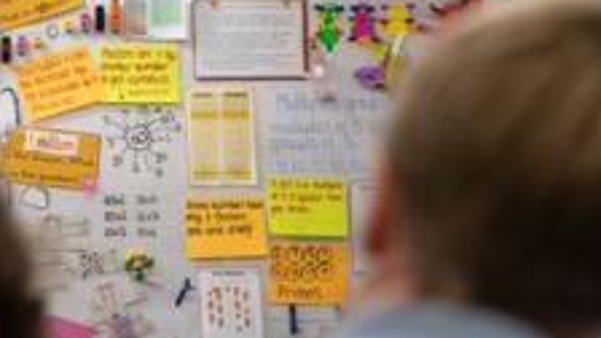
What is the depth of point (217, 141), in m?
3.30
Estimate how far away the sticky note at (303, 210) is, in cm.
331.4
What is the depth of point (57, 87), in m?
3.29
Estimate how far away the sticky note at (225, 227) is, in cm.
328.9
